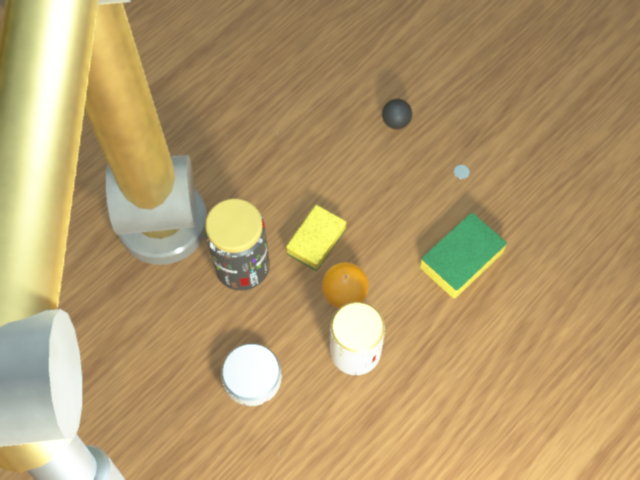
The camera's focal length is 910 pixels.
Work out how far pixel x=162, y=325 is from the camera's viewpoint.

136 cm

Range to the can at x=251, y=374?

129 cm

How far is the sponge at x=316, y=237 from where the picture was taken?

139 cm

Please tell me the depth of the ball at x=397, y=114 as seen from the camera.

146 cm

